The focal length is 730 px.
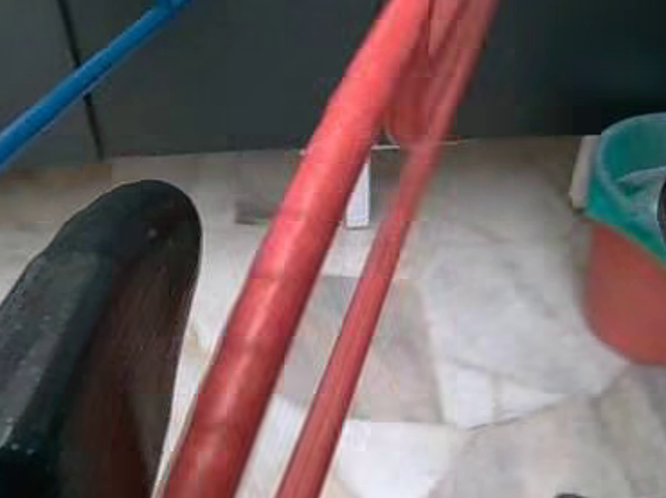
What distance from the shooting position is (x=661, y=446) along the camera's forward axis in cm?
84.6

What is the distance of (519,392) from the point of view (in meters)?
0.916

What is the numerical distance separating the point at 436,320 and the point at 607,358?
0.742ft

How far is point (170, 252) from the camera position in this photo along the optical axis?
0.281 feet

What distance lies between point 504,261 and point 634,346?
9.40 inches

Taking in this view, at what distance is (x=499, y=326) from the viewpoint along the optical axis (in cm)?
99.2

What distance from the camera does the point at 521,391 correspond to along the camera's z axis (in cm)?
91.8

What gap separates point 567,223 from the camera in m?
1.128

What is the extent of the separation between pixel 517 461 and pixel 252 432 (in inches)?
32.73

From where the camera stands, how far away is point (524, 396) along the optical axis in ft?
2.990

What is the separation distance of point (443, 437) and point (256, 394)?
2.739ft

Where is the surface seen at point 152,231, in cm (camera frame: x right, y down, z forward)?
(-2.0, -0.2, 8.2)

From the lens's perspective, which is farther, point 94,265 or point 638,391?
point 638,391

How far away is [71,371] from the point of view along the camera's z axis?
0.062 m

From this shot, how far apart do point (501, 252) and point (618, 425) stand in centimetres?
31.6

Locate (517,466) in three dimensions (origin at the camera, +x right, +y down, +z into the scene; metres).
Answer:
(0.215, 0.253, 0.848)

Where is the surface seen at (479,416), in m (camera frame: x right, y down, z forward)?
(0.180, 0.205, 0.895)

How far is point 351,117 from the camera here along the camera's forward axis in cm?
10.9

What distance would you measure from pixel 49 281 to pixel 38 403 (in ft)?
0.049
